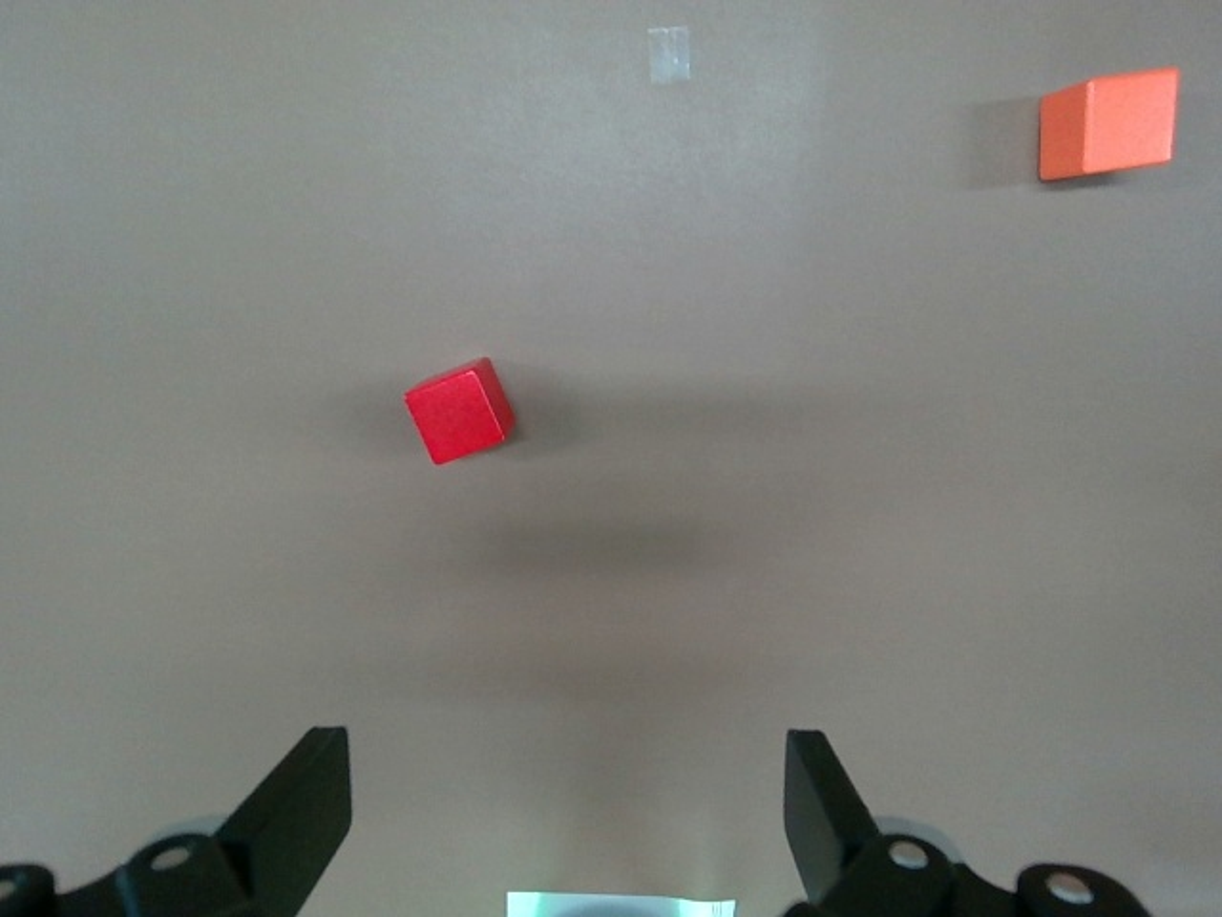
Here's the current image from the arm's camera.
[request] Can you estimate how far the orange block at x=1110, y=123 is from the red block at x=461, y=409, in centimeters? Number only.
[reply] 40.7
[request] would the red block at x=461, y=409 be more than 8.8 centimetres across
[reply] No
